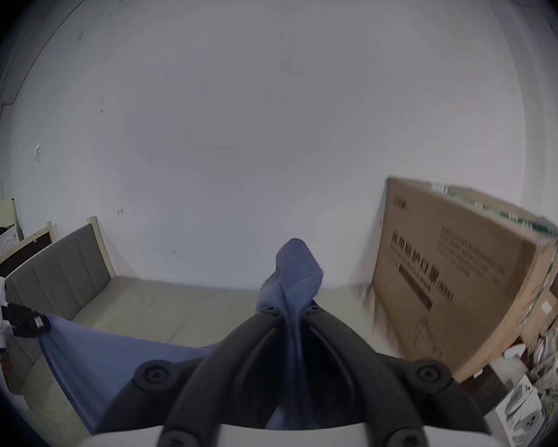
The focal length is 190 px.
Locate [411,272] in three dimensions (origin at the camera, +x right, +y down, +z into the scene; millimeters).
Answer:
(420, 158, 493)

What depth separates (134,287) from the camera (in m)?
0.80

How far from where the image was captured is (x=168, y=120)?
611mm

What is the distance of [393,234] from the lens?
0.62 metres

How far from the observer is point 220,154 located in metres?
0.66

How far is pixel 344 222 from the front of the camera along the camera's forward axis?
734mm

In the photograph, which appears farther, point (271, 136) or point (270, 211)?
point (270, 211)

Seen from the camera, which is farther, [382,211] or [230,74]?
[382,211]

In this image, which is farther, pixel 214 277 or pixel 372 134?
pixel 214 277

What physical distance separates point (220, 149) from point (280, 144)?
8.96 inches

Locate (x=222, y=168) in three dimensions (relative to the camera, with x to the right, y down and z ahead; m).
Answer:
(-0.215, -0.204, 0.678)

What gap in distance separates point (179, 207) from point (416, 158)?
1.02 m

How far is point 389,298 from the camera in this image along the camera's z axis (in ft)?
2.01

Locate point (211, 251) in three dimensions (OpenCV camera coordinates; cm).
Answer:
(-30.0, 12.4, 80.2)

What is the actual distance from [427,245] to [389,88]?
0.60 metres

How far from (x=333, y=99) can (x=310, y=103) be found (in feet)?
0.29

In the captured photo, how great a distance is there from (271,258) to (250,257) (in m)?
0.09

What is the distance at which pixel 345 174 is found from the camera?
66.7 centimetres

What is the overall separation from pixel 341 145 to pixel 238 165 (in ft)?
1.27

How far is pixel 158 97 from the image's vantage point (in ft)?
1.88

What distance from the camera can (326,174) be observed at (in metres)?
0.67
